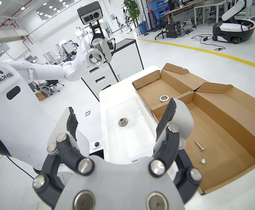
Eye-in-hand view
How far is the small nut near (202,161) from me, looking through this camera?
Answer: 0.29 m
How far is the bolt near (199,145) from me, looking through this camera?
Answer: 0.33 m
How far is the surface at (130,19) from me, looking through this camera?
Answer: 5.05 m
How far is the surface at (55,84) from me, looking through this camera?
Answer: 3.71 m
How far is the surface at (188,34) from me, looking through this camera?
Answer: 2.76 m
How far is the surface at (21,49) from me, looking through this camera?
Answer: 5.03 m
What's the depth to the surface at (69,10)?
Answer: 4.60 m
